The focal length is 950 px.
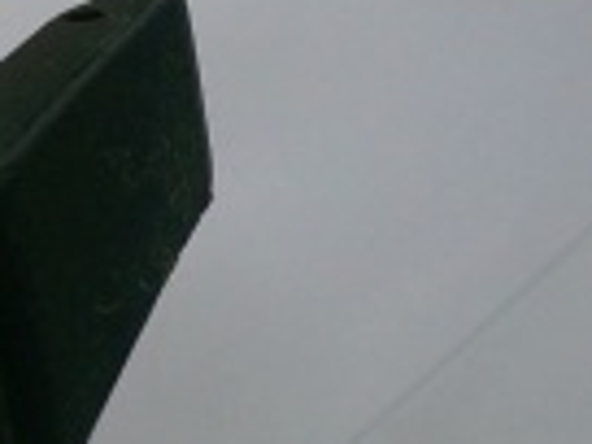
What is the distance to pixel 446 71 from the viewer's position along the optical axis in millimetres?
358

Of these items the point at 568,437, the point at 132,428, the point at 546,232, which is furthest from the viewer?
the point at 546,232

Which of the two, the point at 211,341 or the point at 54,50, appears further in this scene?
the point at 211,341

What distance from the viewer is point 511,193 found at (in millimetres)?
316

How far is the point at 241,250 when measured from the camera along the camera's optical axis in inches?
12.38

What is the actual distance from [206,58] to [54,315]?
0.31 metres

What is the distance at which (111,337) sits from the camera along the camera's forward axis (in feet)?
0.29

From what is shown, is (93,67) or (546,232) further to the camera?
(546,232)

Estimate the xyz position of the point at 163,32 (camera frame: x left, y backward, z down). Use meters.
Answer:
(0.012, -0.095, -0.018)

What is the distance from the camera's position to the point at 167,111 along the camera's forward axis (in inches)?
3.81

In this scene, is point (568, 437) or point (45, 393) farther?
point (568, 437)

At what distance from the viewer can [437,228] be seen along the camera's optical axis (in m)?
0.31

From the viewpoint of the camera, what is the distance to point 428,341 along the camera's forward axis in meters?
0.28

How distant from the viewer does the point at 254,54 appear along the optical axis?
0.38m

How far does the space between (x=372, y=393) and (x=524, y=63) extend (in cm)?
15.2

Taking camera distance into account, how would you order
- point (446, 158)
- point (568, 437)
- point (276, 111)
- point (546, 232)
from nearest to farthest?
point (568, 437)
point (546, 232)
point (446, 158)
point (276, 111)

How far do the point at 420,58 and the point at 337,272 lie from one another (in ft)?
0.34

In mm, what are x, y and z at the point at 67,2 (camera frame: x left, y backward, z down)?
(90, -410, -90)

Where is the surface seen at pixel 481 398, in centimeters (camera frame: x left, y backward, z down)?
(-5.2, -26.8, 5.0)

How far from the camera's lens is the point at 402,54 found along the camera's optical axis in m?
0.37
